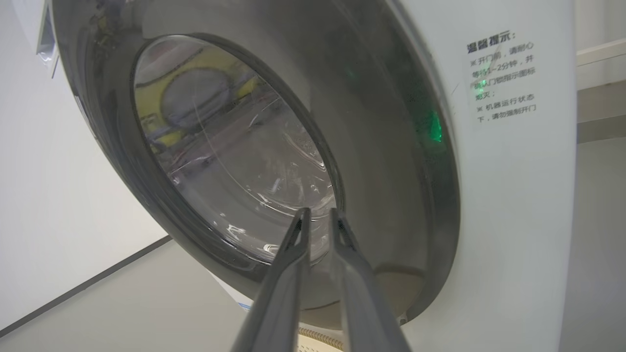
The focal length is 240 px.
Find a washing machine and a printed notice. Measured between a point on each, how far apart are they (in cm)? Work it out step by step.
Washing machine: pixel (448, 83), depth ≈ 11.8 cm
Printed notice: pixel (503, 74), depth ≈ 10.9 cm
Gap across the image ≈ 2.1 cm
Depth gap = 11.8 - 10.9 = 0.9 cm
Straight-line distance = √(gap across the image² + depth gap²) = √(2.1² + 0.9²) = 2.3 cm
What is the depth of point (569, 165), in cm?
11.4
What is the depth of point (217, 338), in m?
0.659
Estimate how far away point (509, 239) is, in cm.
14.7
